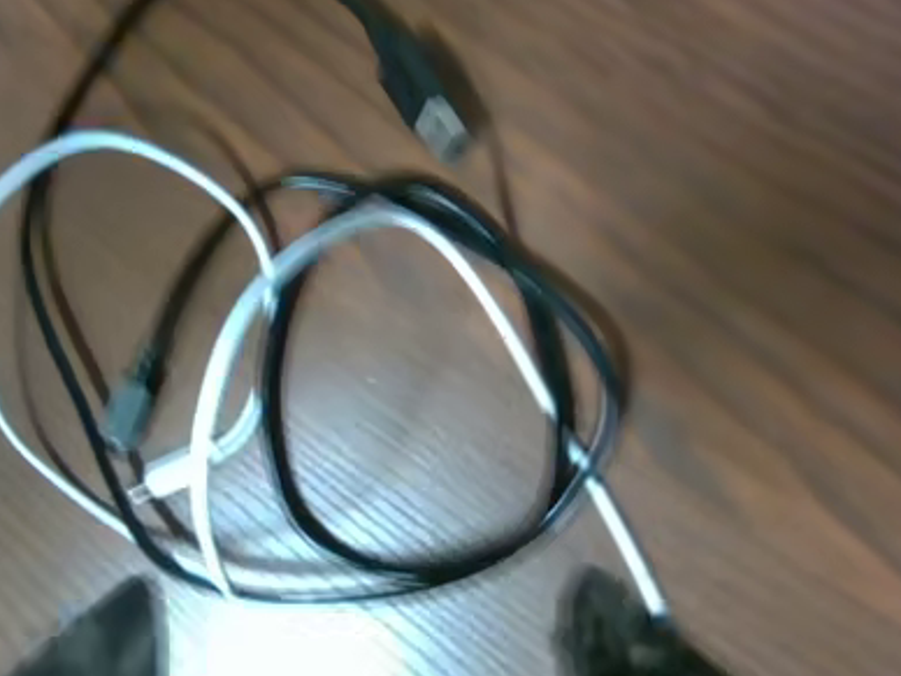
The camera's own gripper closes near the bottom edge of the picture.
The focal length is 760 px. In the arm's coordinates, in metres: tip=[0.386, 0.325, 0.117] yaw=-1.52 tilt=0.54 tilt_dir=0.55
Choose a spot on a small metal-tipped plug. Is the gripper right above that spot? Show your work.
Small metal-tipped plug: at (437, 121)
Going straight down, the gripper lands at: (470, 524)
Offset right in the picture ≈ -0.006 m
Offset up in the picture ≈ 0.107 m
Picture right, in the arm's axes = (cos(yaw), sin(yaw)) = (cos(-1.52), sin(-1.52)) = (0.051, -0.999)
Picture up, in the arm's axes = (-sin(yaw), cos(yaw)) = (0.999, 0.051)
Move = offset right · picture right + offset up · picture up = -0.006 · (0.051, -0.999) + 0.107 · (0.999, 0.051) = (0.107, 0.011) m
Target = tip + move = (0.386, 0.325) + (0.107, 0.011) = (0.493, 0.336) m
Distance to move = √(0.107² + 0.011²) = 0.108 m
Lined up (within 0.02 m)? 0.108 ≥ 0.02, so no
